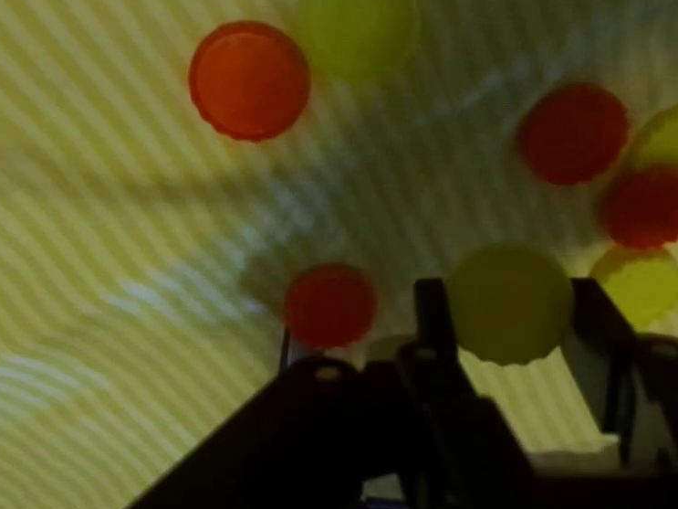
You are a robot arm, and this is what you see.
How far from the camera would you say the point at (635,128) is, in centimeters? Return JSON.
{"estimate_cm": 19.4}
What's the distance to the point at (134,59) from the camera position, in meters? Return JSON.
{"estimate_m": 0.179}
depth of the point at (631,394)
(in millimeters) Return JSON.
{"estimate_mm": 124}
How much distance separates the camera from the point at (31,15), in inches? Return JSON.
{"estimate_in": 6.8}
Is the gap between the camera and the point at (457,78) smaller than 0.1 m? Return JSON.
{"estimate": false}
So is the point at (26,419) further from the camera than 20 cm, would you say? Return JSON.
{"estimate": true}
